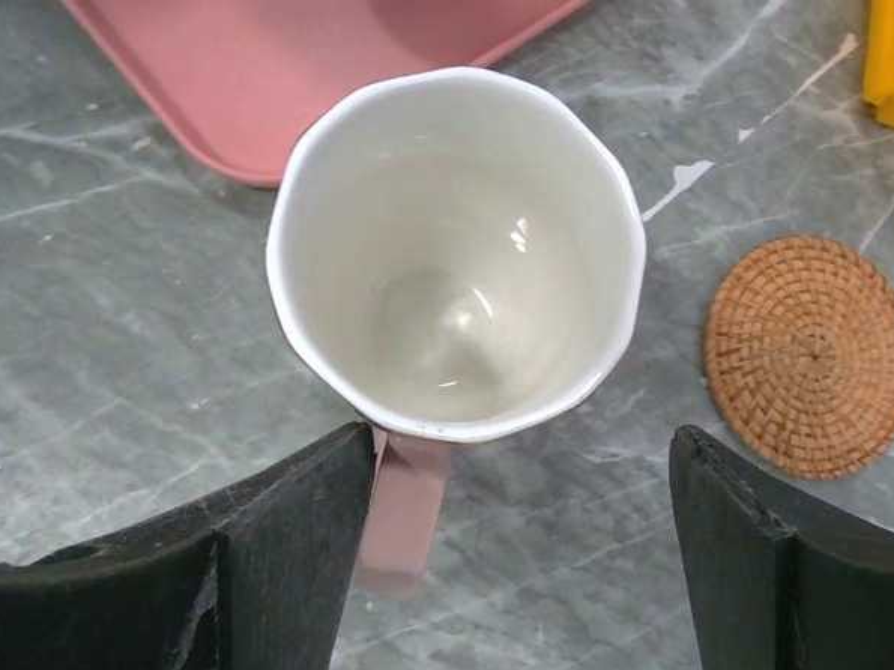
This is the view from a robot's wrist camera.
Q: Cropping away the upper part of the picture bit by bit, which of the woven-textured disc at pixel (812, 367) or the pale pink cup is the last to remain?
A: the woven-textured disc
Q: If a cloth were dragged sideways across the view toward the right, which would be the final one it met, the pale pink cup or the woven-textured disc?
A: the woven-textured disc
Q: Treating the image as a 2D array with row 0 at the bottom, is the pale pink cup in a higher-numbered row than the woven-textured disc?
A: yes
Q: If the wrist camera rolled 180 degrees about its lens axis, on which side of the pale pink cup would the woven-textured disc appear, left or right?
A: left
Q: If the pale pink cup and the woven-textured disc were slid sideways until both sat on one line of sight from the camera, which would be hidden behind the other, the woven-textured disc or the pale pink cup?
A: the woven-textured disc
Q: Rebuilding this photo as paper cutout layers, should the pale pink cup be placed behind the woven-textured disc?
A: no
